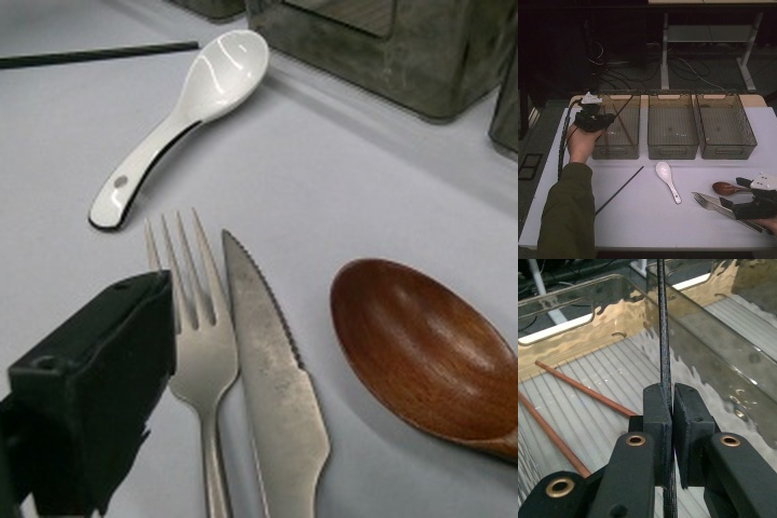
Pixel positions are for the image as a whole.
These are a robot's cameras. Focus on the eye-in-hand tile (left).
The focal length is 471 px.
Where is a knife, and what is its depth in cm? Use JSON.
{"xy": [277, 365], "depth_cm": 14.5}
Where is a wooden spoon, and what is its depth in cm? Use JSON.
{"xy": [433, 356], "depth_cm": 13.3}
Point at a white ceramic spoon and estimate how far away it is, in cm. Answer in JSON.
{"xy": [184, 97], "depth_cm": 23.4}
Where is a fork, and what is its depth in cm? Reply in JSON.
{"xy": [203, 346], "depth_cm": 15.1}
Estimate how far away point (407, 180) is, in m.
0.200
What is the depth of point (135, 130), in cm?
23.7
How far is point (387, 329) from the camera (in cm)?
13.8
